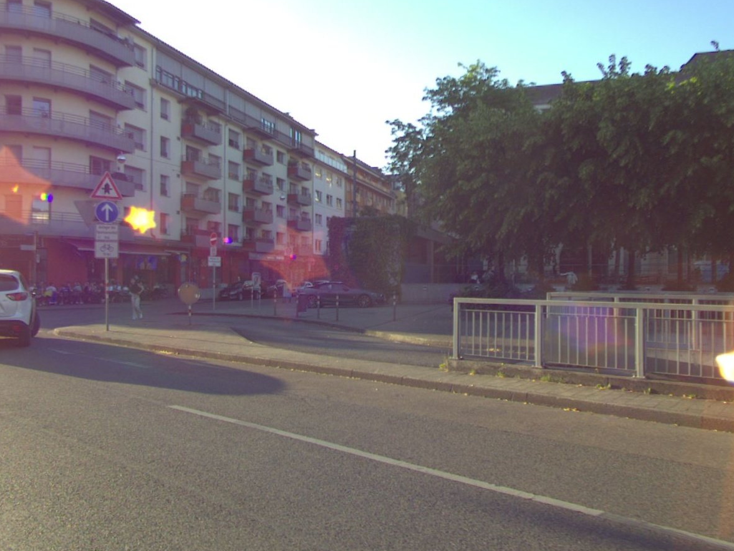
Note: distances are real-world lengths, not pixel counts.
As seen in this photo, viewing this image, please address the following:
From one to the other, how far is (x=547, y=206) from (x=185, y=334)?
10.9 meters

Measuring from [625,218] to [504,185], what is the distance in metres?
3.63

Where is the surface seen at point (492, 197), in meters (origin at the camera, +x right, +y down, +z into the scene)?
(4.00, -2.42, 19.79)

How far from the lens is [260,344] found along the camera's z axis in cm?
1465

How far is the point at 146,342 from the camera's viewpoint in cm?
1444

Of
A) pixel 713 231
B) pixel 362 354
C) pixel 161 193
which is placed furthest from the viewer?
pixel 161 193

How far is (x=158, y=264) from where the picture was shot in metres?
44.4

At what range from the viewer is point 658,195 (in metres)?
17.5

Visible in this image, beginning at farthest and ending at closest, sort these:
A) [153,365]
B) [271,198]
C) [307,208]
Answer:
1. [307,208]
2. [271,198]
3. [153,365]

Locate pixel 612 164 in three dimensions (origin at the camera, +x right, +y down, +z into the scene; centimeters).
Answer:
(711, -312, 1806)

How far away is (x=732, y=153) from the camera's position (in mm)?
18317

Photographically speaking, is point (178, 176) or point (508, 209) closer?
point (508, 209)

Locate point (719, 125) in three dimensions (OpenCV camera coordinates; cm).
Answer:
(1109, -457, 1967)

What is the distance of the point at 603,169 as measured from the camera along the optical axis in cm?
1803

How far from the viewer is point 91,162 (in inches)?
1550

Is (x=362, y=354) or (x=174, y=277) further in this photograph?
(x=174, y=277)

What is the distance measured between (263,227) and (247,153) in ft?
25.7

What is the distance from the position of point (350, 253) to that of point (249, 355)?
2465 cm

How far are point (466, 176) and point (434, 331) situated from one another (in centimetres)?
556

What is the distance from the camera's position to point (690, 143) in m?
17.1

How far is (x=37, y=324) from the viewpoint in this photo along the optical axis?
1590 cm

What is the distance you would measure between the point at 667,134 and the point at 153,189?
3638 centimetres
